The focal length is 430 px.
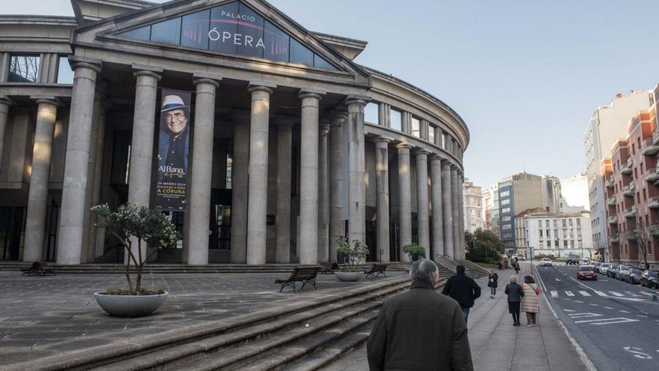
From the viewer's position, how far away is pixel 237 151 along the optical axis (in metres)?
30.7

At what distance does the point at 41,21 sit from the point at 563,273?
5852 cm

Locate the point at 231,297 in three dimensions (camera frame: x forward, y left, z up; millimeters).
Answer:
(12453, 2845, -3245)

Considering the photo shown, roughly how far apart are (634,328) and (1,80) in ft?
121

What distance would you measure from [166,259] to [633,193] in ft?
191

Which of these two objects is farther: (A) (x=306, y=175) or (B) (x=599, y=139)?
(B) (x=599, y=139)

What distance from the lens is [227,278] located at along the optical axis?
20.5 meters

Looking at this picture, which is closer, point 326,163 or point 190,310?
point 190,310

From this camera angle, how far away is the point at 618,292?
2870 centimetres

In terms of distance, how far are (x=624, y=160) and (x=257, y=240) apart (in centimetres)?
5740

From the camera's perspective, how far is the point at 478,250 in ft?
217

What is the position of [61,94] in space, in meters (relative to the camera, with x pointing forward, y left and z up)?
(28.47, 17.73, 5.98)

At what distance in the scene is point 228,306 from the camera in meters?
10.4

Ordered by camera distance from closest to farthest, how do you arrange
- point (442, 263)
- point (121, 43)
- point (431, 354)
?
point (431, 354), point (121, 43), point (442, 263)

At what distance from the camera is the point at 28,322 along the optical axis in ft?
26.3

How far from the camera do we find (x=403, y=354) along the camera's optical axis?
3.35 m

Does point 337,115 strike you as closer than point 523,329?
No

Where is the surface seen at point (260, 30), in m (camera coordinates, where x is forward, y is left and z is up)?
(27.08, 4.30, 9.74)

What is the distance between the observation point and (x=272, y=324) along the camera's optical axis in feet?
28.4

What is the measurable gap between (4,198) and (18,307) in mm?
25186

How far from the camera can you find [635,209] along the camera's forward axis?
181 feet

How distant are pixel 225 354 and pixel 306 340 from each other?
2.23 metres

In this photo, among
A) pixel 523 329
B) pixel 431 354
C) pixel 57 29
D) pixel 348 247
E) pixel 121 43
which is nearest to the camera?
pixel 431 354
